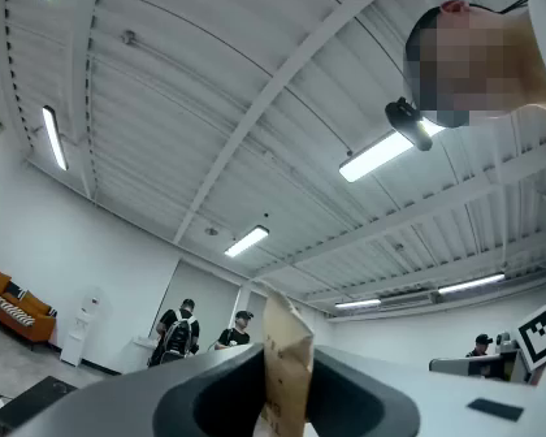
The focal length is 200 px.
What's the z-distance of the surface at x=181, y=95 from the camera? around 1.654 m
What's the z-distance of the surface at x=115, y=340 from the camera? around 2.429 m
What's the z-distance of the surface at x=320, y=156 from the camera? around 1.897 m
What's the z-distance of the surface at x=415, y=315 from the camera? around 3.634 m
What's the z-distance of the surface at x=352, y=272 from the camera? around 3.535 m
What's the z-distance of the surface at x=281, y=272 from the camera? around 4.142 m
